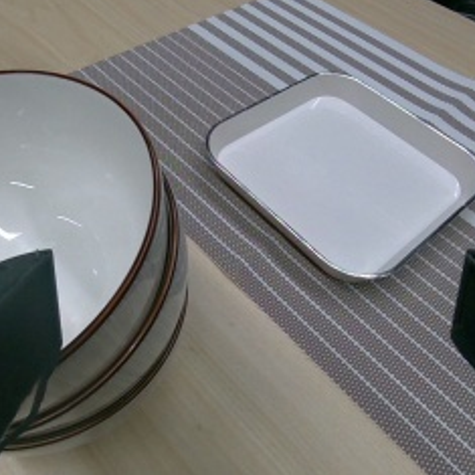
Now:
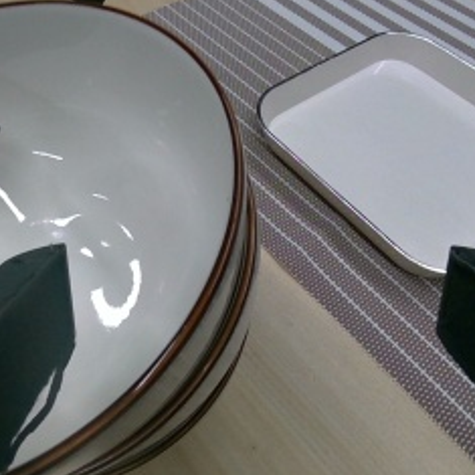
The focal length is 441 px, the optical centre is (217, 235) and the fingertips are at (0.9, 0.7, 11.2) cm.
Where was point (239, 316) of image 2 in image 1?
[163, 302]
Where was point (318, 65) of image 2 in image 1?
[262, 101]
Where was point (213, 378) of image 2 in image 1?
[146, 355]
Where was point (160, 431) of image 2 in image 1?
[102, 394]
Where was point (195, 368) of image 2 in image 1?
[125, 344]
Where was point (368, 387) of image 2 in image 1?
[298, 375]
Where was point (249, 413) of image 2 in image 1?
[196, 399]
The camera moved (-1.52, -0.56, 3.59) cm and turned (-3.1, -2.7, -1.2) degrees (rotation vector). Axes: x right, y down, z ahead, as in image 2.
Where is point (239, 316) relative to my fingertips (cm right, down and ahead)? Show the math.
In image 1: (163, 302)
Lens distortion: small
With the camera's turn undone = (163, 302) rotated by (3.1, 2.7, 1.2) degrees = (183, 277)
Shift in x = 183 - 239 = -56 px
Pixels from centre = 183 - 217 = -34 px
Depth = (focal length × move right - pixels from centre × move ahead) / shift = (441 × (-1.52) - (-34) × 3.59) / (-56) = (-670.32 - (-122.06)) / (-56) = -548.26 / (-56) = 9.8 cm
Right of the camera = (x - centre x) × depth / focal length = (239 - 217) × 9.8 / 441 = 0.5 cm
Down from the camera = (y - centre y) × depth / focal length = (316 - 235) × 9.8 / 441 = 1.8 cm
From the fingertips = (right, down, depth) - fingertips = (0.5, 1.8, 9.8) - (0.9, 0.7, 11.2) = (-0.4, 1.1, -1.4) cm
Would the fingertips close on that exact spot? yes
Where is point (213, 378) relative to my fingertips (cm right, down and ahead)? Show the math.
In image 1: (146, 355)
Lens distortion: small
With the camera's turn undone = (146, 355) rotated by (3.1, 2.7, 1.2) degrees = (166, 328)
Shift in y = 328 - 378 = -50 px
Pixels from centre = 328 - 235 = 93 px
Depth = (focal length × move down - pixels from centre × move ahead) / shift = (441 × (-0.56) - 93 × 3.59) / (-50) = (-246.96 - 333.87) / (-50) = -580.83 / (-50) = 11.6 cm
Right of the camera = (x - centre x) × depth / focal length = (213 - 217) × 11.6 / 441 = -0.1 cm
Down from the camera = (y - centre y) × depth / focal length = (378 - 235) × 11.6 / 441 = 3.8 cm
From the fingertips = (right, down, depth) - fingertips = (-0.1, 3.8, 11.6) - (0.9, 0.7, 11.2) = (-1.0, 3.1, 0.4) cm
Would the fingertips close on that exact spot? no
